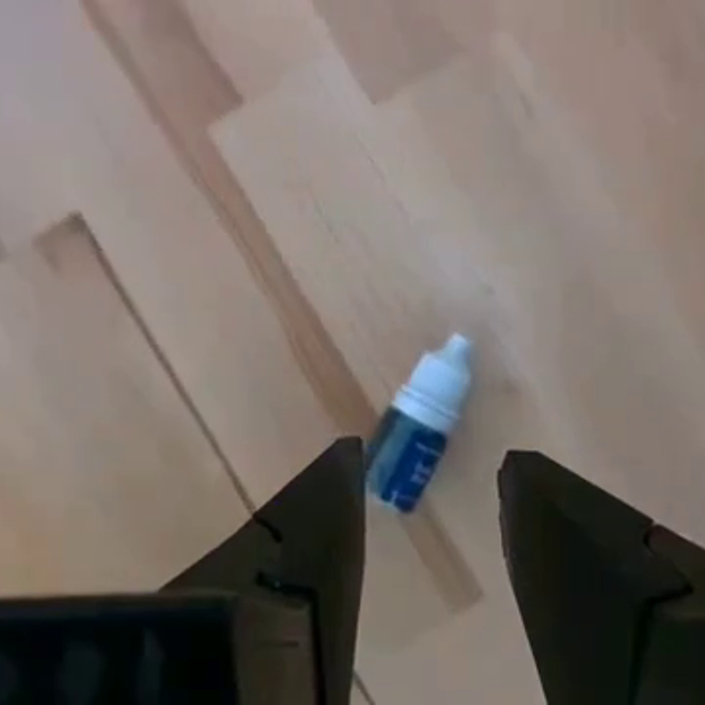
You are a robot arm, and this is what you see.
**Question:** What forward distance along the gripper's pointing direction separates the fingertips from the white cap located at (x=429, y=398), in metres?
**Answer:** Approximately 0.053 m.

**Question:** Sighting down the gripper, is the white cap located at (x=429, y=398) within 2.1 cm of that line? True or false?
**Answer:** true

